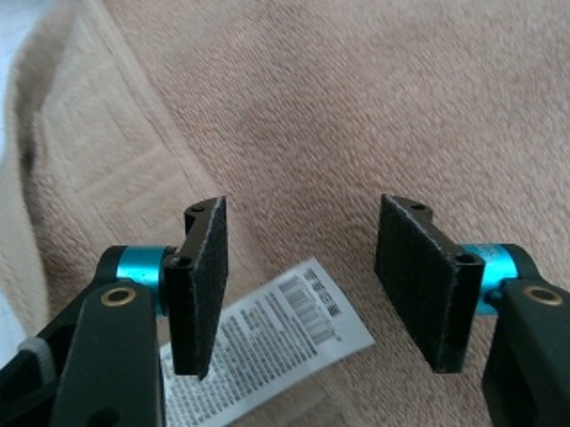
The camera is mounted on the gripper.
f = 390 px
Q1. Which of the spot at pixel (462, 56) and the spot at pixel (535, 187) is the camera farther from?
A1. The spot at pixel (462, 56).

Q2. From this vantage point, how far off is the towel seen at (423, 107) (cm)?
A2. 17 cm.

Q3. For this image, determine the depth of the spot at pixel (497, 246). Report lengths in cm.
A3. 8 cm.

